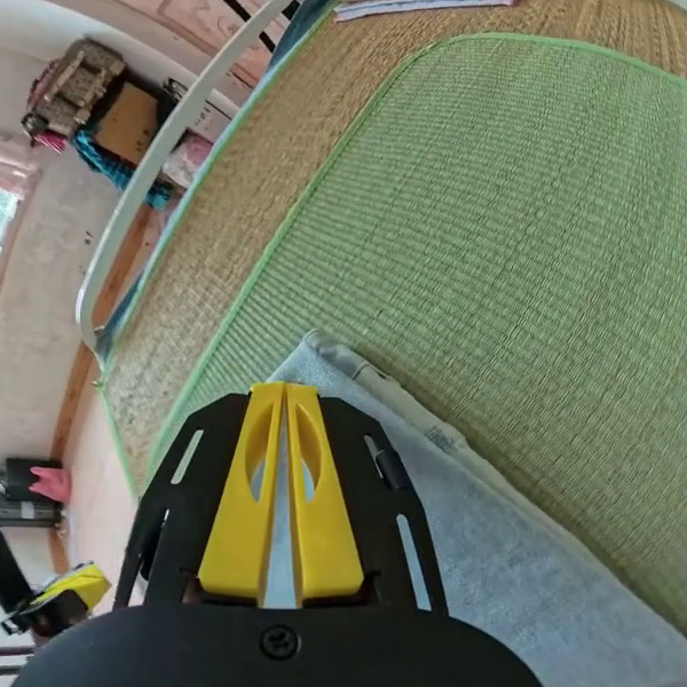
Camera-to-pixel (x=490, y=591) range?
The photo places pixel (x=490, y=591) at a depth of 14.4 cm.
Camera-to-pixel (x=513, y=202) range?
The photo places pixel (x=513, y=202) at a depth of 23.4 cm.
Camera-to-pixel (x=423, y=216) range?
The photo places pixel (x=423, y=216) at a depth of 27.4 cm.
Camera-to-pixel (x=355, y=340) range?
The photo places pixel (x=355, y=340) at a depth of 27.6 cm.
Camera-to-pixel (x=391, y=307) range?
The photo places pixel (x=391, y=307) at a depth of 26.8 cm.
